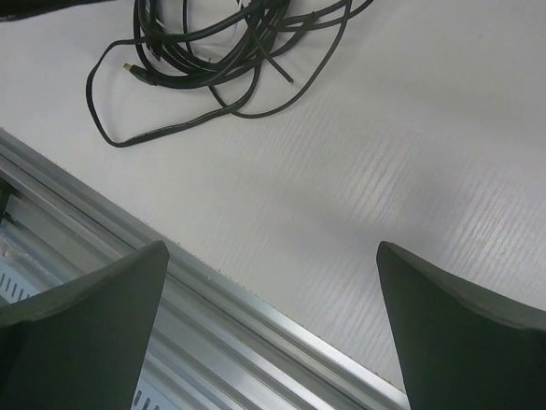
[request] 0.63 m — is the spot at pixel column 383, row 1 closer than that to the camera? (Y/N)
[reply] Y
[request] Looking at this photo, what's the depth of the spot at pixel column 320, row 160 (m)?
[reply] About 0.274 m from the camera.
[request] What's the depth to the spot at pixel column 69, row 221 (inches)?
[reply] 14.4 in or so.
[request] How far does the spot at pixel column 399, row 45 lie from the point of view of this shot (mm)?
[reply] That's 253 mm.
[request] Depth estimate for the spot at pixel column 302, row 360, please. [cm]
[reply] 28.5 cm or so.
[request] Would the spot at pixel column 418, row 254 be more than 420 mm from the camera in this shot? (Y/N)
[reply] N
